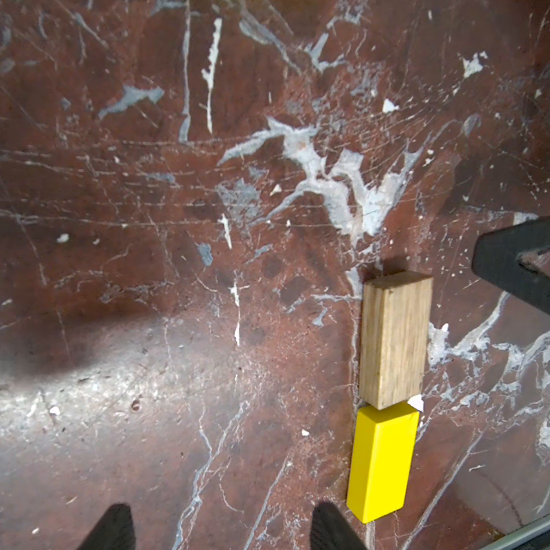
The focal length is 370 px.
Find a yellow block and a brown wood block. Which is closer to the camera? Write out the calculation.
Yellow block: pixel (385, 429), depth ~ 18.7 cm
Brown wood block: pixel (396, 297), depth ~ 16.5 cm
Compare the depths: 16.5 < 18.7
Answer: brown wood block
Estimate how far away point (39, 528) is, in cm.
14.4
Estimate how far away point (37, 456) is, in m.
0.136
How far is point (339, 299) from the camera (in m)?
0.171
